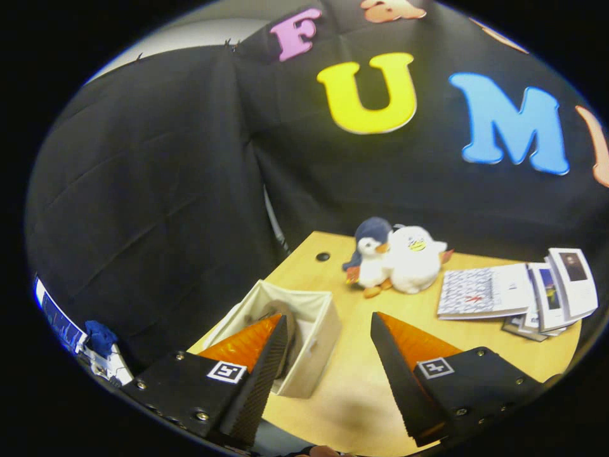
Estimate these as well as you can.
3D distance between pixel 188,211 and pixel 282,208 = 49 cm
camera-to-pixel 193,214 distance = 84 cm
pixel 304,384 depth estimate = 28 cm
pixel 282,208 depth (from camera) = 110 cm
